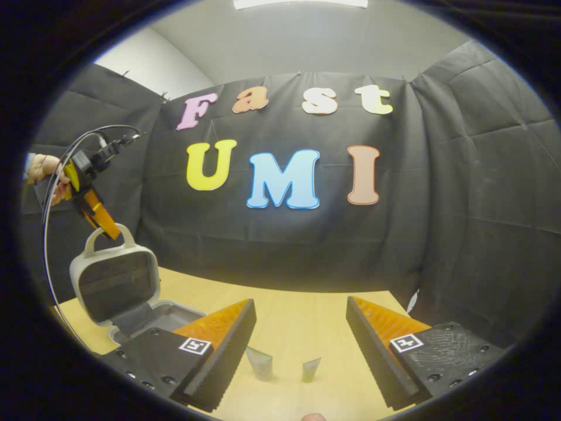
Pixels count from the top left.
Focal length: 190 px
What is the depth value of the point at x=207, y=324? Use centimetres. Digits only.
9.6

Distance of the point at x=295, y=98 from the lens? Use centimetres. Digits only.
82.5

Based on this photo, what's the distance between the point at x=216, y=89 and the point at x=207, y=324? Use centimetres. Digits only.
139.1

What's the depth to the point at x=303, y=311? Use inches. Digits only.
20.5

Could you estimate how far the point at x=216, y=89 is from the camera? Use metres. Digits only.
0.951

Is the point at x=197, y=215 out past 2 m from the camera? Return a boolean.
False

